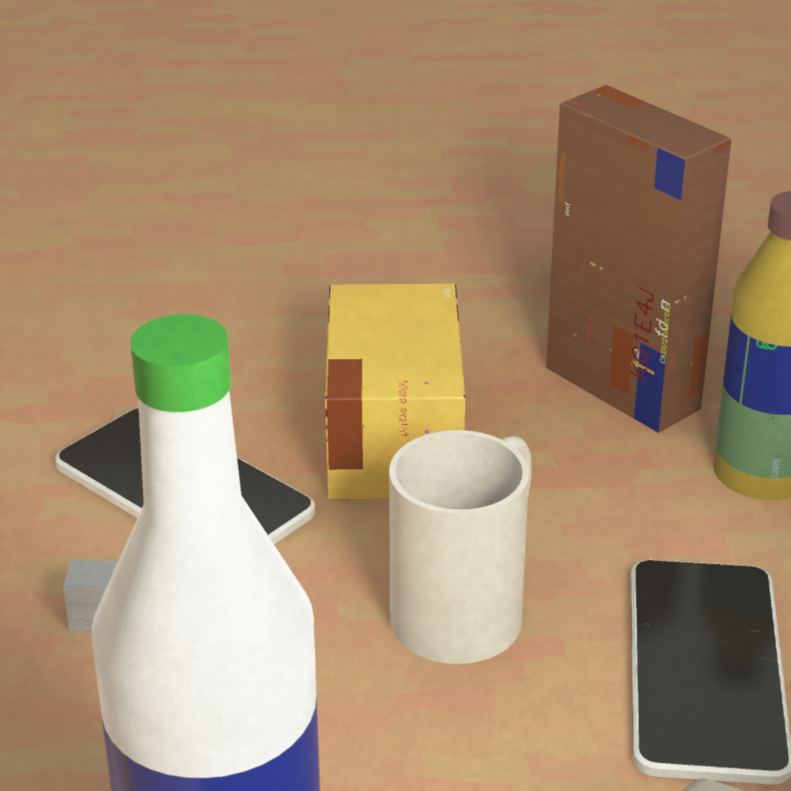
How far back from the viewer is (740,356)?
942 mm

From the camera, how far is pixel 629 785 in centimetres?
80.5

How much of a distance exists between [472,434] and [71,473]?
249 millimetres

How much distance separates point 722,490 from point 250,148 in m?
0.510

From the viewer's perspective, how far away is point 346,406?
0.944 meters

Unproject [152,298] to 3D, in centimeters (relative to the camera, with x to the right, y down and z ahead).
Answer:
(-15.6, -6.2, 115.6)

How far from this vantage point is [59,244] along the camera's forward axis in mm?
1214

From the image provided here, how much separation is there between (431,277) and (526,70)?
1.108 ft

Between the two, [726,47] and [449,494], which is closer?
[449,494]

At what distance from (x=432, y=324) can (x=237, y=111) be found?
44.7 cm

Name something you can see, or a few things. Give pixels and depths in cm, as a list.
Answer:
- bottle (201, 599): 58.0 cm

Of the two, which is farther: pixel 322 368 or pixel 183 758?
pixel 322 368

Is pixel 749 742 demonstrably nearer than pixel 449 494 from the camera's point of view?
Yes

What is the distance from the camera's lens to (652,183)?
0.956 meters

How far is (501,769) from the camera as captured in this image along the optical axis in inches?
32.03

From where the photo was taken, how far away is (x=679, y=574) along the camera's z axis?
0.914 meters

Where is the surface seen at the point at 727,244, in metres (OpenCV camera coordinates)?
(0.224, -0.102, 1.212)

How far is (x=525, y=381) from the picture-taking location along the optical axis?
107.5 cm
